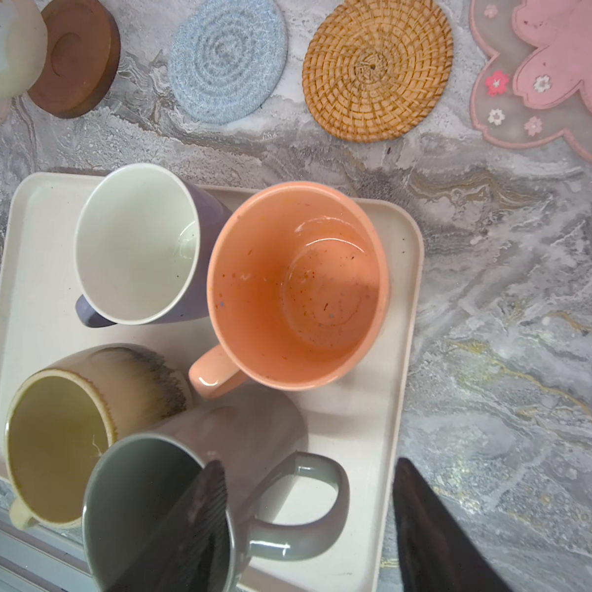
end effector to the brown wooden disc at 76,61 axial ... 310 mm.
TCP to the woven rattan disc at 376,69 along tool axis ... 220 mm.
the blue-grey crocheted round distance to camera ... 273 mm.
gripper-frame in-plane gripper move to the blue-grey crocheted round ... 61 mm left, 122 mm up.
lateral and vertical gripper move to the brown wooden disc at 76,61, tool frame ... 213 mm left, 125 mm up.
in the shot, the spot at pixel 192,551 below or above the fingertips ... Below.
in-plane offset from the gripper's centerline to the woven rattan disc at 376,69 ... 54 mm right, 112 mm up.
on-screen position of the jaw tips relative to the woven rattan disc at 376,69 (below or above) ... Below.
